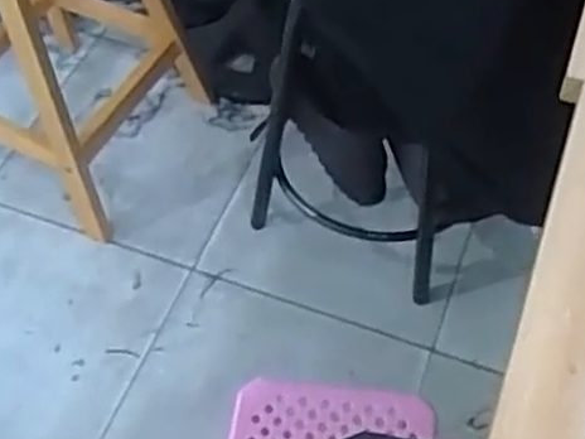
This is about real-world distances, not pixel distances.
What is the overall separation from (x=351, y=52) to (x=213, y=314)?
1.746 ft

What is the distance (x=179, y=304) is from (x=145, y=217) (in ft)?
0.587

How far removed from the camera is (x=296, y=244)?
142.9cm

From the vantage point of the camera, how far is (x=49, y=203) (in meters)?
1.487

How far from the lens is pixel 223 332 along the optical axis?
135.8 cm

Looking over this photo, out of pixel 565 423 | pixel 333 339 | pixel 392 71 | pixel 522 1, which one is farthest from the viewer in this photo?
pixel 333 339

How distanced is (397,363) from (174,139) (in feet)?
1.825

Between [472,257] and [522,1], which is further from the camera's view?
[472,257]

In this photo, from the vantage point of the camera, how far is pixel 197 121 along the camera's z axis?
1586mm

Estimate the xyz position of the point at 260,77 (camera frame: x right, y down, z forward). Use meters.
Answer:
(-0.060, -0.266, 1.632)

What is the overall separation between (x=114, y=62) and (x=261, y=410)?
0.857 metres

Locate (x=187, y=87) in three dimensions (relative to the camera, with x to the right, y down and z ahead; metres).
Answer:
(-0.193, -0.243, 1.618)

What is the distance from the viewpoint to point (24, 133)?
52.62 inches

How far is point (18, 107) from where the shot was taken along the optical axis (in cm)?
151.1

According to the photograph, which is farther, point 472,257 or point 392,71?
point 472,257

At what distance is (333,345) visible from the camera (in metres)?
1.350

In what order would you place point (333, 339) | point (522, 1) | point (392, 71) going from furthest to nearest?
point (333, 339), point (392, 71), point (522, 1)

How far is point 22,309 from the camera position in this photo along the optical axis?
55.04 inches

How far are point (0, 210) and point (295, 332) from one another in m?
0.529

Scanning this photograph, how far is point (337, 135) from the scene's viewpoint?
124.4cm

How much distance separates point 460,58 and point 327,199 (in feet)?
1.790

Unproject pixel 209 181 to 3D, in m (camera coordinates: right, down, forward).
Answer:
(-0.136, -0.066, 1.485)

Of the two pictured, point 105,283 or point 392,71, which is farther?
point 105,283
